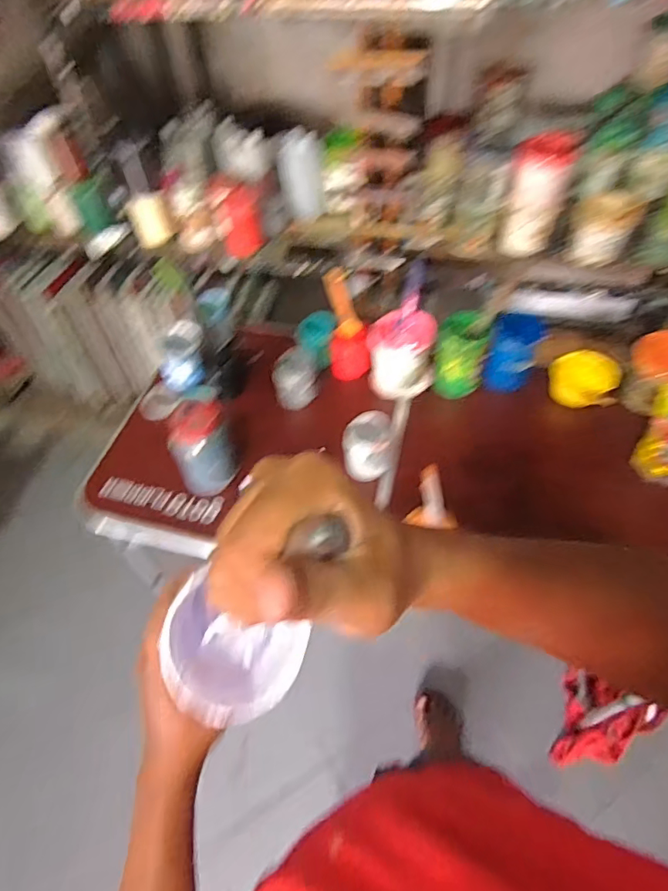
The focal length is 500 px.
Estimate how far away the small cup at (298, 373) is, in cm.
109.3
